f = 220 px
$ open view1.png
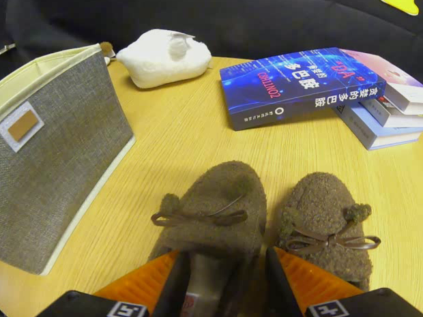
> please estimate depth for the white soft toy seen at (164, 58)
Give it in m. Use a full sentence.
The white soft toy seen at (164, 58) lies at roughly 0.379 m from the camera.
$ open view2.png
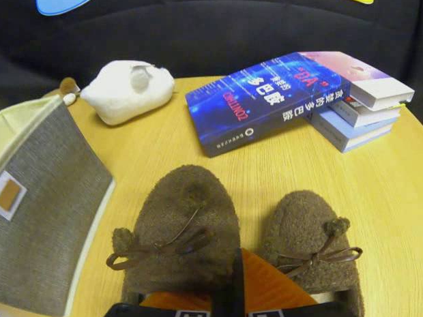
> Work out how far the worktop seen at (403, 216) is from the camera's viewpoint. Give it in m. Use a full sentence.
The camera's distance to the worktop seen at (403, 216) comes out to 0.221 m.
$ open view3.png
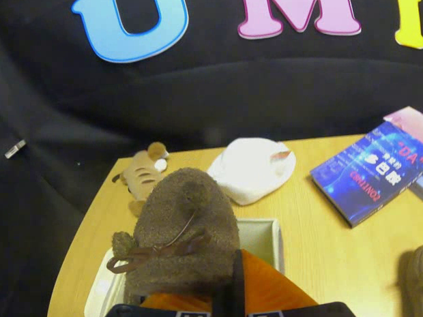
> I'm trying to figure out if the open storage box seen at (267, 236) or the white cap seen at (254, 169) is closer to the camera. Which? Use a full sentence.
Comparing how far the open storage box seen at (267, 236) and the white cap seen at (254, 169) are from the camera, the nearer is the open storage box.
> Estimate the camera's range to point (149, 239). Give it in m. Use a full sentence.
Seen from the camera, point (149, 239) lies at a depth of 0.129 m.
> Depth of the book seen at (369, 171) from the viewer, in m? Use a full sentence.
The book seen at (369, 171) lies at roughly 0.384 m from the camera.
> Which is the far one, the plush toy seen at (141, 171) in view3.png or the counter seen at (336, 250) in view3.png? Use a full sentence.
Between the plush toy seen at (141, 171) in view3.png and the counter seen at (336, 250) in view3.png, the greater distance from the camera belongs to the plush toy.
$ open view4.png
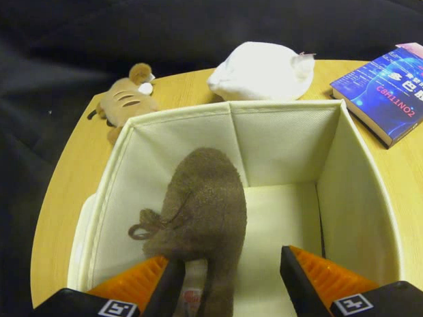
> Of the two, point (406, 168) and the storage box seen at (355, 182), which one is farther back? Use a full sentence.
Between point (406, 168) and the storage box seen at (355, 182), the greater distance from the camera belongs to point (406, 168).
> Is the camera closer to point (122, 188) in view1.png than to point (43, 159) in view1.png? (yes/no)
No
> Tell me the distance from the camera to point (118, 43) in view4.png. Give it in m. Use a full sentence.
The range from the camera to point (118, 43) in view4.png is 0.501 m.
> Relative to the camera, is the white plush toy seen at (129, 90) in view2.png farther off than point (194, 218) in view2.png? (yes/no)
Yes
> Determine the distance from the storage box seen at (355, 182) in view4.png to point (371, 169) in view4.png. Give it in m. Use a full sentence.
Going straight from the storage box seen at (355, 182) in view4.png to point (371, 169) in view4.png covers 0.031 m.
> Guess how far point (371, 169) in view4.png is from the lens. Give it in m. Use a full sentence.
Point (371, 169) in view4.png sits 0.120 m from the camera.
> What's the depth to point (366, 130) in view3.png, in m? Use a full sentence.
Point (366, 130) in view3.png is at a depth of 0.658 m.
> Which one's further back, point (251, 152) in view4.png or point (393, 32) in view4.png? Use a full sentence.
Depth comparison of point (251, 152) in view4.png and point (393, 32) in view4.png: the farther is point (393, 32) in view4.png.
